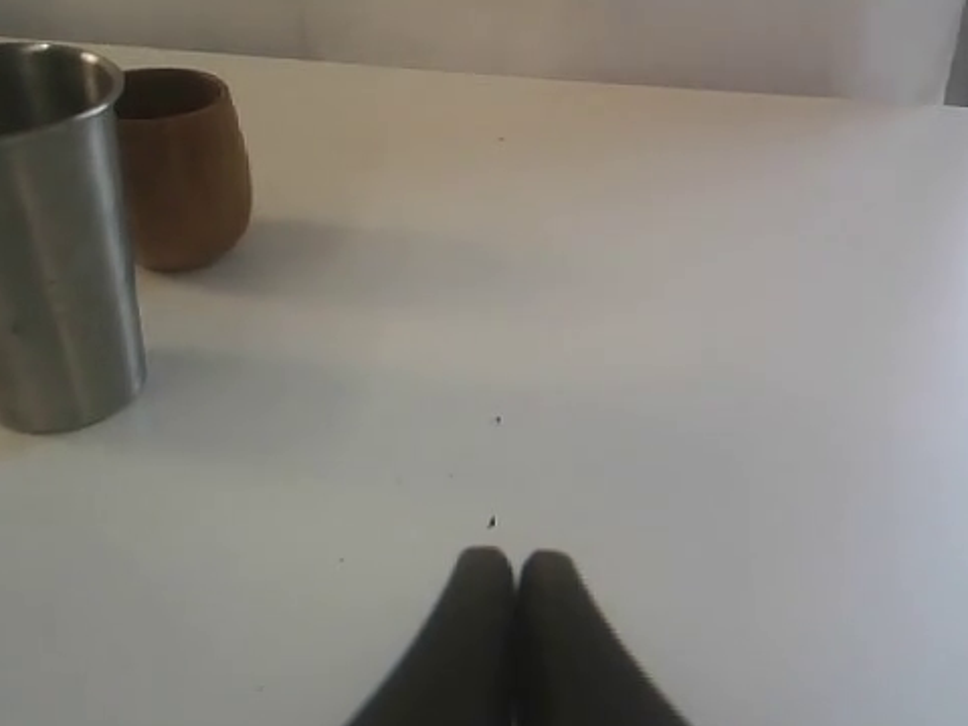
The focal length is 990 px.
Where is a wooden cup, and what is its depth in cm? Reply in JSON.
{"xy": [182, 162], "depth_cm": 42.2}
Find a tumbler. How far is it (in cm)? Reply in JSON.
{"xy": [19, 231], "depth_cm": 31.1}
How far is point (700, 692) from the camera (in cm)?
28.3
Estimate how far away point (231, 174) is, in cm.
44.6
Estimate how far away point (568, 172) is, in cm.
56.9
